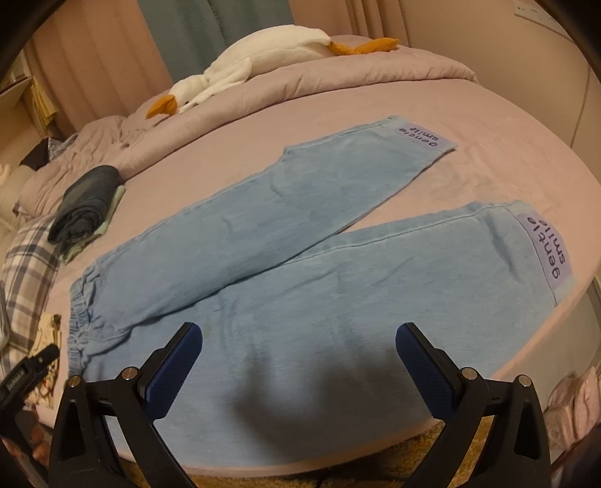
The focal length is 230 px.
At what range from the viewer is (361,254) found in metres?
0.213

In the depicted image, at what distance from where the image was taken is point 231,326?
19.8 centimetres

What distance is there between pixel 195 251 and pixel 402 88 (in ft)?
2.040

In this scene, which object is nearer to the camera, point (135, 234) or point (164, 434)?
point (164, 434)

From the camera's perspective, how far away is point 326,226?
237 mm

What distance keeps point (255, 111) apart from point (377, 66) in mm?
377

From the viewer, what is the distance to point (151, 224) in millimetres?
353

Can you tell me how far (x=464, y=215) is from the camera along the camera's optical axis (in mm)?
209

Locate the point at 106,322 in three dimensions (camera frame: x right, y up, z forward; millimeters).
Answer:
(-269, -103, 223)

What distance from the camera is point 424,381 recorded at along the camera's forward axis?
0.071m

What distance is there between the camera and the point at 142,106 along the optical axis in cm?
85.5

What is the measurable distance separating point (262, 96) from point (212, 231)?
0.440 metres

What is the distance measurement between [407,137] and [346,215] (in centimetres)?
20.0

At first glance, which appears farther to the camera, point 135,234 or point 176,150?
point 176,150

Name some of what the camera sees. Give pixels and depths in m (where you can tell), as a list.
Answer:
- elastic waistband (80,319)
- bed (489,158): 0.255 m
- pants (300,270): 0.217 m
- plush goose (247,67): 0.569 m

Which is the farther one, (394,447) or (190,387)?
(190,387)

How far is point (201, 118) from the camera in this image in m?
0.513

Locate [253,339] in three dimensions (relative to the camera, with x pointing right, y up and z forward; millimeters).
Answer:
(-41, -82, 186)
